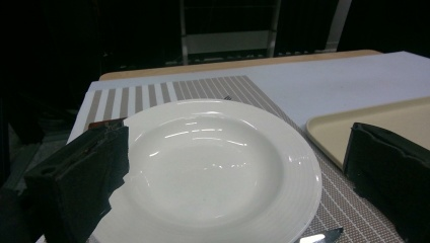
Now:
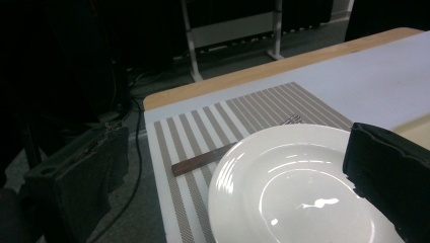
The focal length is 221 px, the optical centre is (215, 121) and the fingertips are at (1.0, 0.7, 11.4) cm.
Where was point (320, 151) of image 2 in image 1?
[234, 125]
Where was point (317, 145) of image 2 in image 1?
[231, 119]
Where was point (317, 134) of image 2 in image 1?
[234, 109]
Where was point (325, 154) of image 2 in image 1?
[236, 128]
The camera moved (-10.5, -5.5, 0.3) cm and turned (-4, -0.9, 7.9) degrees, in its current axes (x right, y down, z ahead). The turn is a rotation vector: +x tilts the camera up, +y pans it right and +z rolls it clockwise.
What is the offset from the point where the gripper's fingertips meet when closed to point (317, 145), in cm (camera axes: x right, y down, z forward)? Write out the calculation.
In image 1: (231, 119)
Lens distortion: small
Without the rotation = (231, 119) rotated by (4, 0.9, -7.9) degrees = (233, 101)
Shift in x = 233 − 317 = -84 px
Pixels from centre = 233 − 215 = 18 px
Depth = (focal length × move right − pixels from centre × move ahead) ÷ shift = (221 × (-10.5) − 18 × 0.3) ÷ (-84) = (-2320.5 − 5.4) ÷ (-84) = -2325.9 ÷ (-84) = 27.7 cm
Right of the camera ≈ 13.0 cm
Down from the camera ≈ 3.0 cm
From the fingertips = (right, down, depth) − fingertips = (13.0, 3.0, 27.7) − (1.0, 0.7, 11.4) = (12.0, 2.3, 16.3) cm
Is that point where the fingertips would close? no
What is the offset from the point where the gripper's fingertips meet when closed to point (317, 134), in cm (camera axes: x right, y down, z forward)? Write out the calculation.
In image 1: (234, 109)
Lens distortion: small
Without the rotation = (234, 109) rotated by (4, 0.9, -7.9) degrees = (235, 91)
Shift in x = 235 − 317 = -82 px
Pixels from centre = 235 − 215 = 20 px
Depth = (focal length × move right − pixels from centre × move ahead) ÷ shift = (221 × (-10.5) − 20 × 0.3) ÷ (-82) = (-2320.5 − 6) ÷ (-82) = -2326.5 ÷ (-82) = 28.4 cm
Right of the camera ≈ 13.3 cm
Down from the camera ≈ 1.6 cm
From the fingertips = (right, down, depth) − fingertips = (13.3, 1.6, 28.4) − (1.0, 0.7, 11.4) = (12.3, 0.9, 17.0) cm
Is that point where the fingertips would close? no
